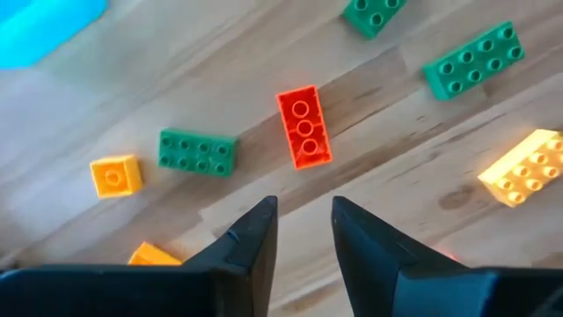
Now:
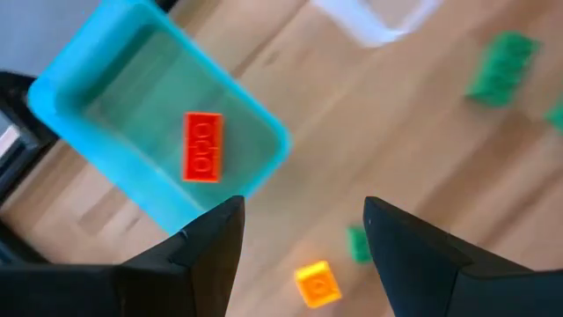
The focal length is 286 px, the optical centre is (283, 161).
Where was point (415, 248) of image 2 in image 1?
on the gripper
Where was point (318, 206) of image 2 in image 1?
[140, 95]
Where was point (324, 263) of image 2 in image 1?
[128, 157]
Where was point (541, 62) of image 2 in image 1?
[437, 3]
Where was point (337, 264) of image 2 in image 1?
[148, 165]
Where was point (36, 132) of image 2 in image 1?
out of view
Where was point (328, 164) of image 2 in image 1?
[160, 48]
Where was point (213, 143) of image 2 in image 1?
out of view
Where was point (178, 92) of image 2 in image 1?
out of view
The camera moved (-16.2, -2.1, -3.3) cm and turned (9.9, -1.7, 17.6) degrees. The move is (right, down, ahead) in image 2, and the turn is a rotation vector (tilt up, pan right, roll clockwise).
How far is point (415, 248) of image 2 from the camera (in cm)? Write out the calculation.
Match in image 1: it moves with the camera, so can't triangulate
Depth by eye ~ 7.2 cm
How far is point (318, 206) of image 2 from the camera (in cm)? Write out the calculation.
Match in image 1: (140, 95)
Lens distortion: small
Without the rotation = (140, 95) rotated by (-9.9, 1.7, -17.6) degrees = (146, 189)
Disparity in x = 146 - 318 = -172 px
Pixels from centre = 146 - 283 = -137 px
Depth = (focal length * move right - pixels from centre * move ahead) / disparity = (286 * (-16.2) - (-137) * (-3.3)) / (-172) = (-4633.2 - 452.1) / (-172) = -5085.3 / (-172) = 29.6 cm
